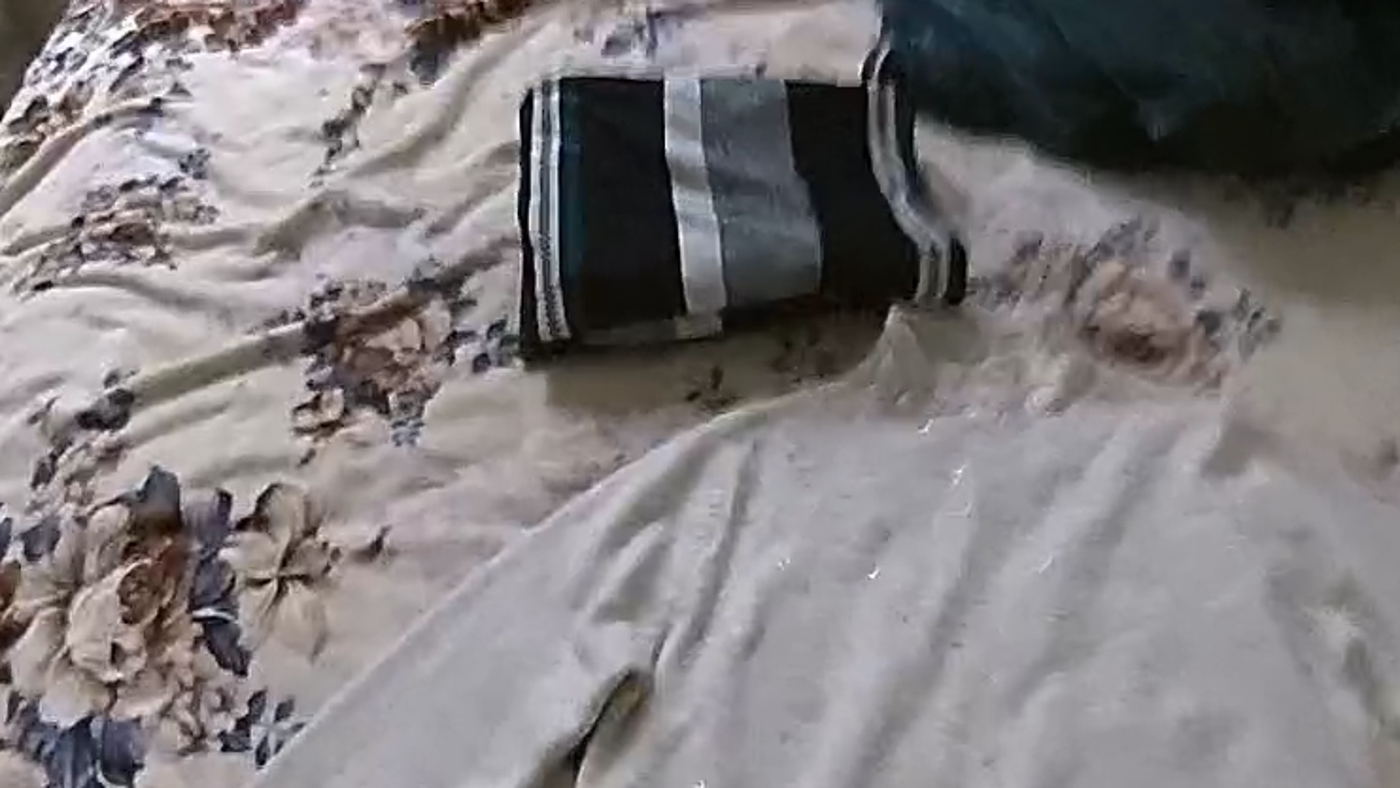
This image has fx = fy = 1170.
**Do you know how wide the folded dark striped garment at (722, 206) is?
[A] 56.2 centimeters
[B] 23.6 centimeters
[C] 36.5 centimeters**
[B] 23.6 centimeters

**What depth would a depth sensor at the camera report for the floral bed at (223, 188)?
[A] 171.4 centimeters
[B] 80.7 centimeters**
[B] 80.7 centimeters

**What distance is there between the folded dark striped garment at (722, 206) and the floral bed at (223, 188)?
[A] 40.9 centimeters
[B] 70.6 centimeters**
[A] 40.9 centimeters

